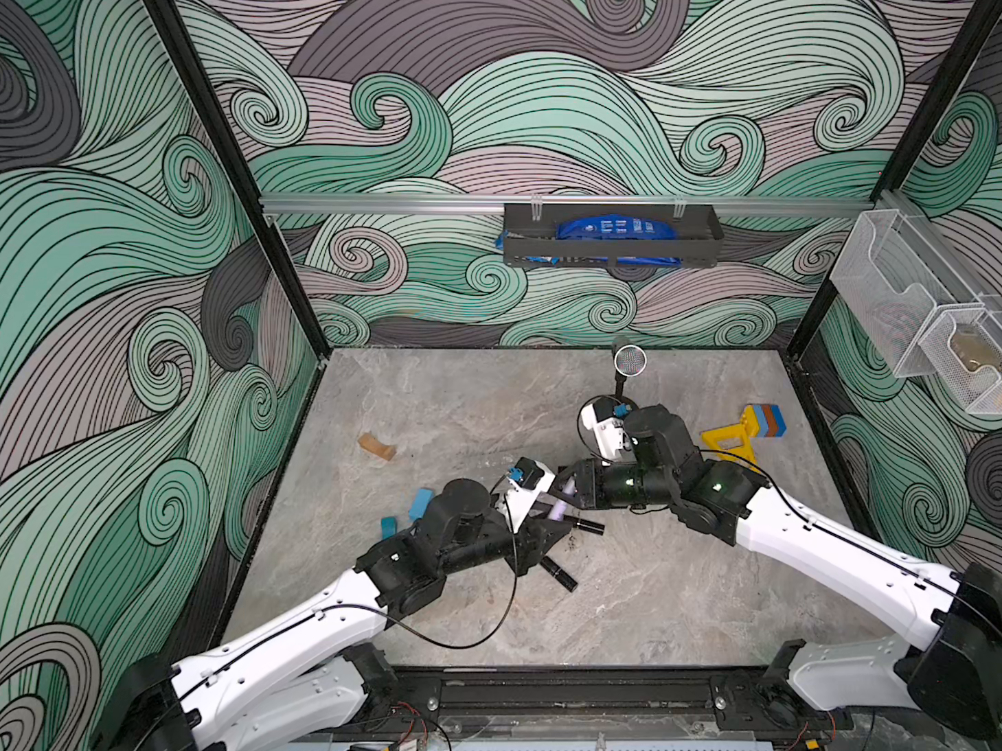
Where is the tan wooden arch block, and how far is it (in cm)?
(367, 441), 105.3 cm
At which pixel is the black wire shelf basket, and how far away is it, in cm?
(537, 235), 94.1 cm
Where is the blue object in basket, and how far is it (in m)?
(593, 228), 0.945 m
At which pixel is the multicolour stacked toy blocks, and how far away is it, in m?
(770, 421), 1.059 m
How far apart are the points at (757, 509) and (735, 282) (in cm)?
75.3
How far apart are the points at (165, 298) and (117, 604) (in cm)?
43.1
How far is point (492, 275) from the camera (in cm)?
113.0
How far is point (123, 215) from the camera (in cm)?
68.4
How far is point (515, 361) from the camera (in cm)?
121.2
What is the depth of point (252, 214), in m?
0.97
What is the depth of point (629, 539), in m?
0.92
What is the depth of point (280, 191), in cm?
96.6
